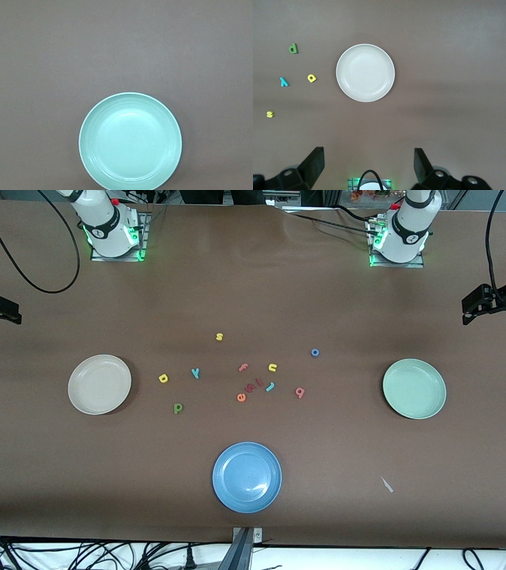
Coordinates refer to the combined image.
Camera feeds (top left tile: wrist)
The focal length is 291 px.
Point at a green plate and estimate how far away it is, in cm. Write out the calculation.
Location: (129, 143)
Edges: (78, 143), (182, 143)
Apparent size = 182 - 78 = 104 px
Actual size ≈ 19.8 cm
Depth = focal length · actual size / apparent size = 291 · 19.8 / 104 = 55.4 cm
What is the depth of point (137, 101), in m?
0.559
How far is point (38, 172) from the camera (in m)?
0.592
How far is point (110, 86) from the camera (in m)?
0.570
